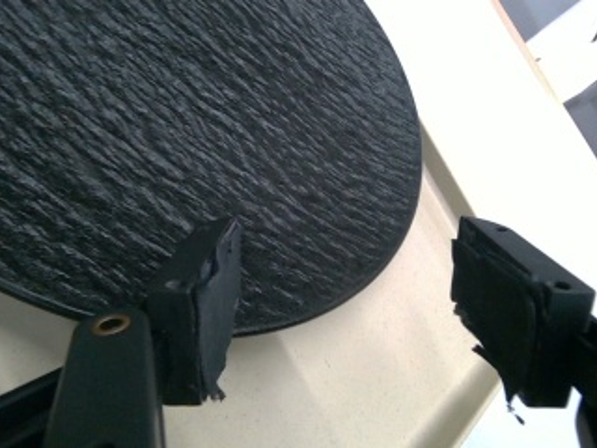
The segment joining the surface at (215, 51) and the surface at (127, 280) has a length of 10.1 cm.
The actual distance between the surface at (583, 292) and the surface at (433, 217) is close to 15.3 cm.
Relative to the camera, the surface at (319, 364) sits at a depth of 15.2 cm.
